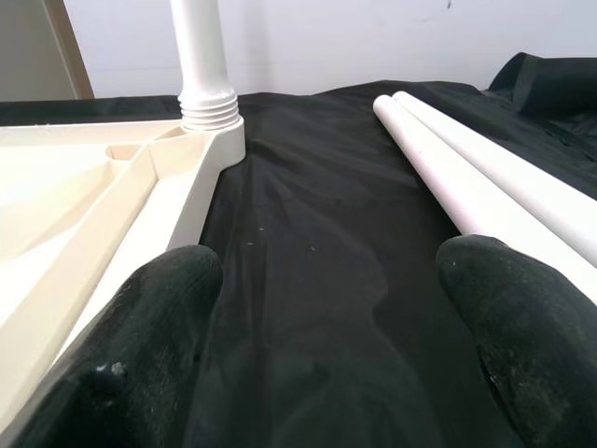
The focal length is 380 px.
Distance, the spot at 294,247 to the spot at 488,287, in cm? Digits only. 17.0
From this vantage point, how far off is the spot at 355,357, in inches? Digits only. 6.7
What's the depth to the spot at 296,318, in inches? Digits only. 7.6
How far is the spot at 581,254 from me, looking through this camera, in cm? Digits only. 18.7
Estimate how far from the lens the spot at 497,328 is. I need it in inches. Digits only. 2.9
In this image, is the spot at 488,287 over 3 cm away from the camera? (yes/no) yes
